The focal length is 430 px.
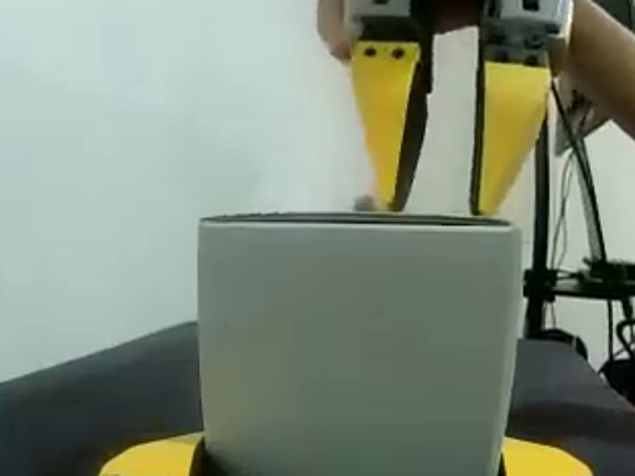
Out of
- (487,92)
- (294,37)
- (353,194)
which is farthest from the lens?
(353,194)

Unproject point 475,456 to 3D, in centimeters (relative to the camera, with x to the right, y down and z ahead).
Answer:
(3.0, 4.2, 7.1)

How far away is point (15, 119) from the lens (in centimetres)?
41.2

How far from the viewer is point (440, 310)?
0.07 metres

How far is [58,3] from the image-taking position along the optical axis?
0.44 metres

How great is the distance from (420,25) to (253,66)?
1016 millimetres

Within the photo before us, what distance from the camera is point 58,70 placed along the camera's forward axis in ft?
1.54

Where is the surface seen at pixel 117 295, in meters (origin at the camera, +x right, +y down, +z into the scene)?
(-0.309, 0.087, 0.607)

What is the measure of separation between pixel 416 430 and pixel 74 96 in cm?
60.7

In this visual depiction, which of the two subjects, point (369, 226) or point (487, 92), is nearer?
point (369, 226)

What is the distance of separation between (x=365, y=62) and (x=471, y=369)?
0.10 meters

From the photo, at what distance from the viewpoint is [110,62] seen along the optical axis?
22.41 inches

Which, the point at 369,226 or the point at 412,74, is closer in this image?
the point at 369,226

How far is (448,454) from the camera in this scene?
7.2 centimetres

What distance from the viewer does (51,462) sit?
0.24 metres

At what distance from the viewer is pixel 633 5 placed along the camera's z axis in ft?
1.60

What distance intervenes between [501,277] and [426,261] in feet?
0.04

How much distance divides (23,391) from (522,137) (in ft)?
1.64

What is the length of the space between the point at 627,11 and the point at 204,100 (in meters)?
0.82

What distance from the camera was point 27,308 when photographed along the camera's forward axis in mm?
438

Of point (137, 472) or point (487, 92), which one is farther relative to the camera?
point (487, 92)

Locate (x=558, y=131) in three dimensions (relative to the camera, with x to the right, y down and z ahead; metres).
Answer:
(0.633, -0.288, 0.983)

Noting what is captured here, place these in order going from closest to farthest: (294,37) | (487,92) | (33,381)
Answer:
(487,92), (33,381), (294,37)
